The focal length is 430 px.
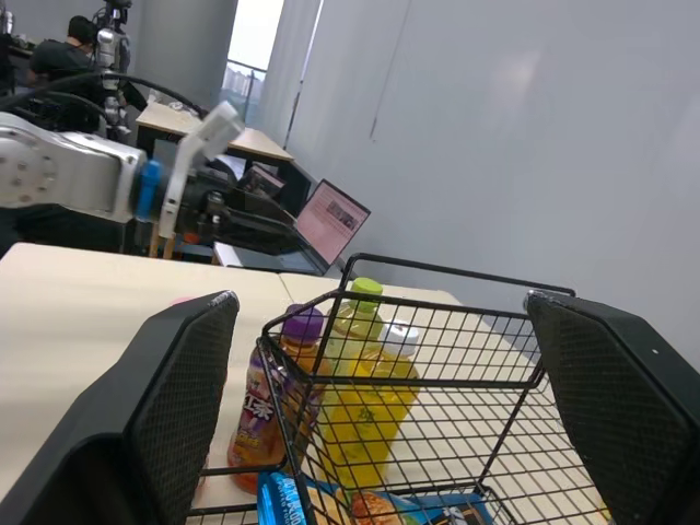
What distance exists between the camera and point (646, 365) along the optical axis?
0.065 metres

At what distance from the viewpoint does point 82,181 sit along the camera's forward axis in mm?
307

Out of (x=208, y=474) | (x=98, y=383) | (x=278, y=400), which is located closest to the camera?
(x=98, y=383)

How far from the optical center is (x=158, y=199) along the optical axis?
1.080ft

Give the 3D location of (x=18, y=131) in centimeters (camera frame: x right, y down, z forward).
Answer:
(-21.7, -8.6, 27.5)

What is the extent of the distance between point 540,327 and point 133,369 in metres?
0.084

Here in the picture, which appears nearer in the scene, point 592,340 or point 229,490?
point 592,340

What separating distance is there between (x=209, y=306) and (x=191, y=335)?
0.011 m

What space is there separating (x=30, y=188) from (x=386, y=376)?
274 mm

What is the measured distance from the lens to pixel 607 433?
0.073 metres

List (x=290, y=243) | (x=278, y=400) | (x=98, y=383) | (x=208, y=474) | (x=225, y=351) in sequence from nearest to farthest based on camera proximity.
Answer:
(x=98, y=383) < (x=225, y=351) < (x=278, y=400) < (x=208, y=474) < (x=290, y=243)

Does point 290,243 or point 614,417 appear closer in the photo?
point 614,417

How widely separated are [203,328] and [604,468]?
7.6 cm

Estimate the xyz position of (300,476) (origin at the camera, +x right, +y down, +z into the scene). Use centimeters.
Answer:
(-1.8, 7.3, 14.7)

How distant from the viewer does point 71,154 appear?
11.63 inches

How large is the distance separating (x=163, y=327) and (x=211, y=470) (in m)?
0.223

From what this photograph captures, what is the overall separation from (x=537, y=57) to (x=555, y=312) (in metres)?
0.999

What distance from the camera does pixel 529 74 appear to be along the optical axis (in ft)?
3.030

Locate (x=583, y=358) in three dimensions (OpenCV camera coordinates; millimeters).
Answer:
(44, 18, 80)

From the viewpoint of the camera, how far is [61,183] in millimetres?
300

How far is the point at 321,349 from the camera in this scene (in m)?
0.244

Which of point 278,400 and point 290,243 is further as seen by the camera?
point 290,243

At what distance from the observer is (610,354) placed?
7.2 centimetres
